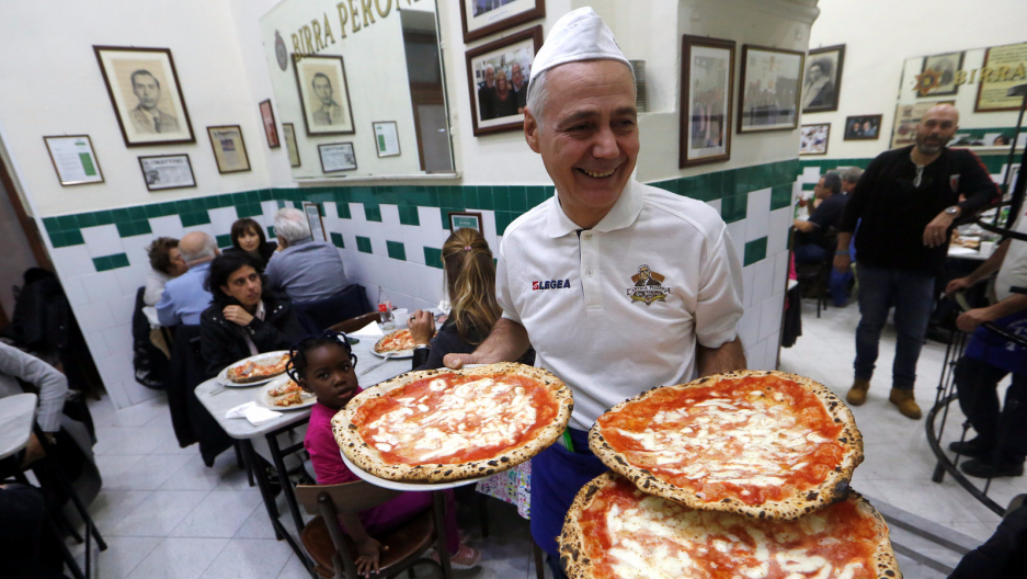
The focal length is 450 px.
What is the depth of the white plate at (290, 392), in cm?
199.5
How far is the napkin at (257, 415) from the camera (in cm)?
190.8
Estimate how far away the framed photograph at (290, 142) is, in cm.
395.3
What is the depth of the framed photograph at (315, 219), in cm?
408.2
